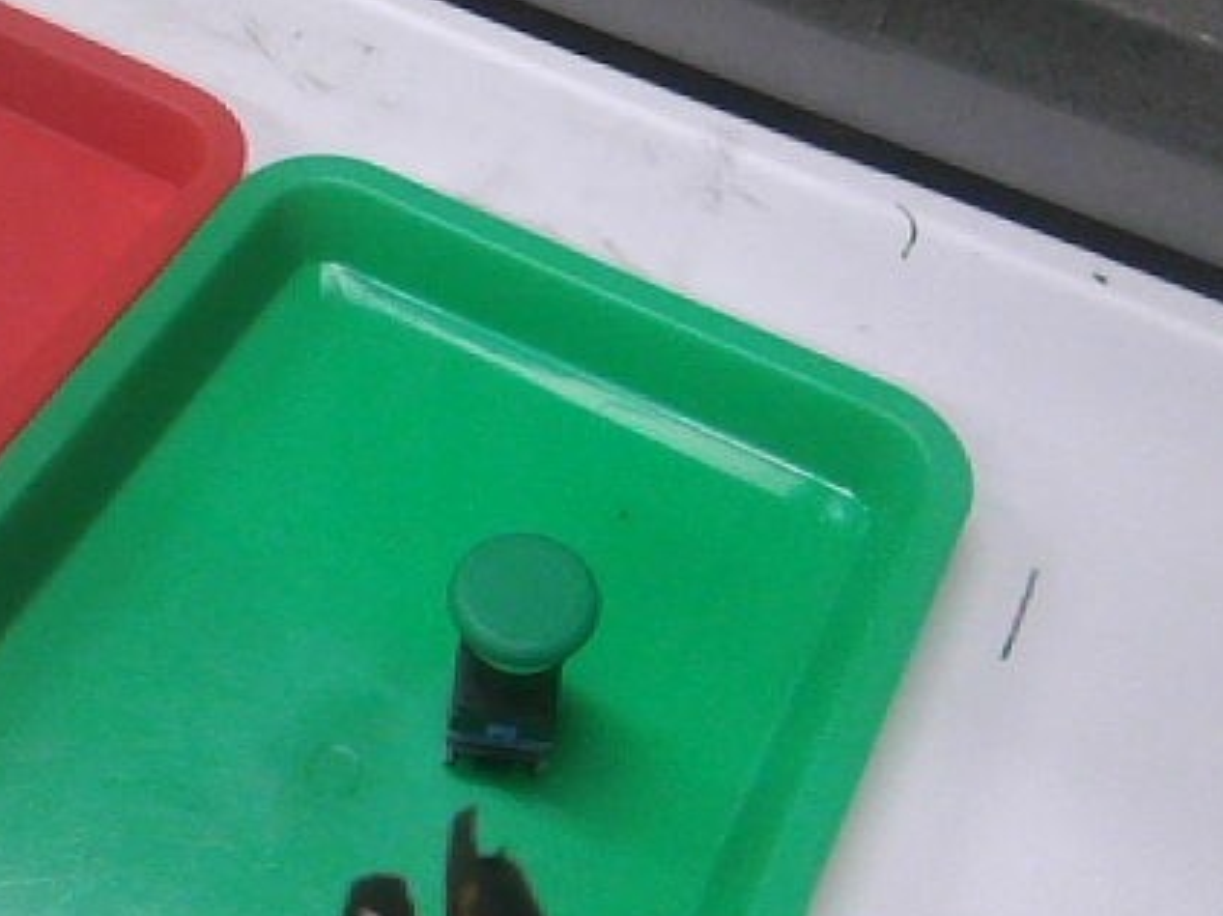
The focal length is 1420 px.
the green button grasp width	36 millimeters.
distance from the green button located at 523,595 to the green tray located at 21,873	155 millimeters.
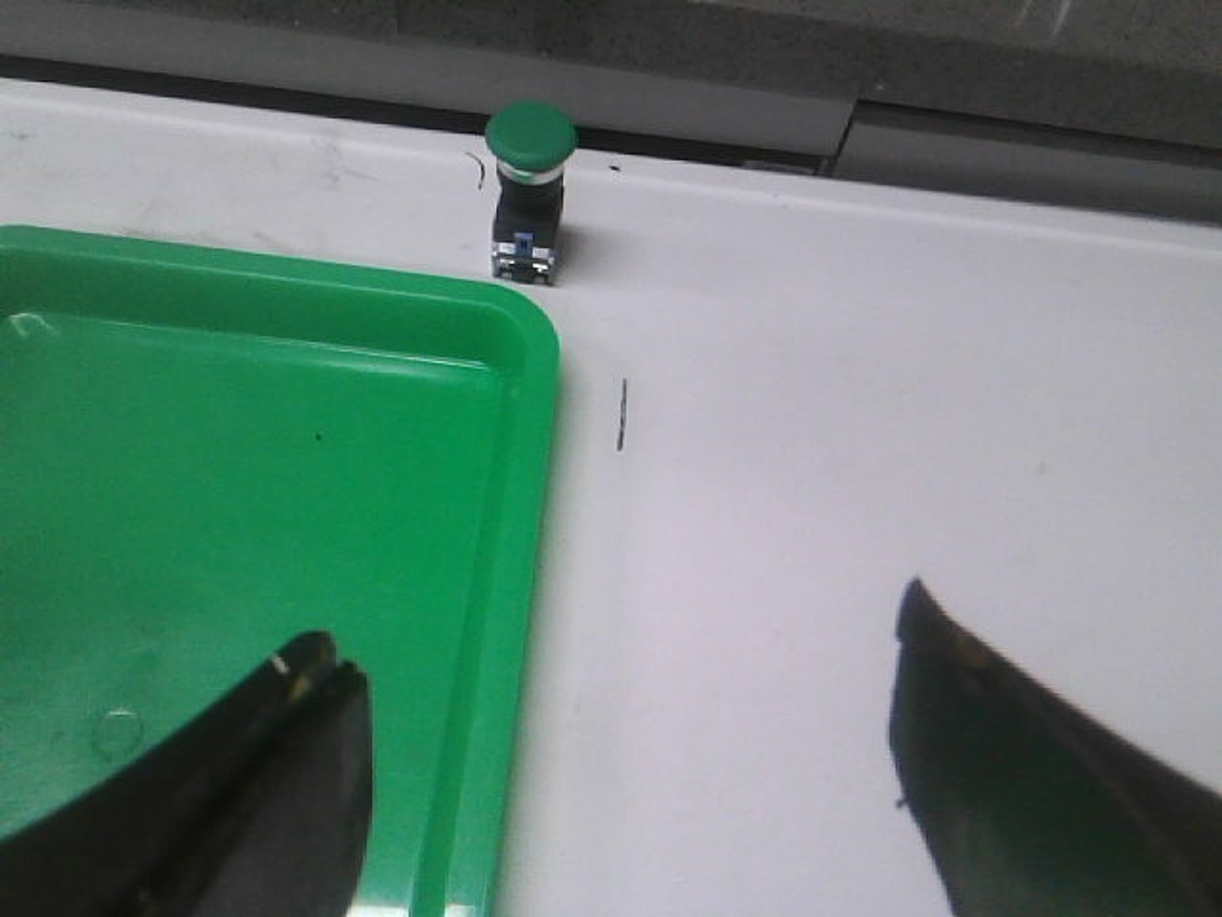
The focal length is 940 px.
distance from the green tray located at 256,447 to the green button located at 531,138	169 millimeters.
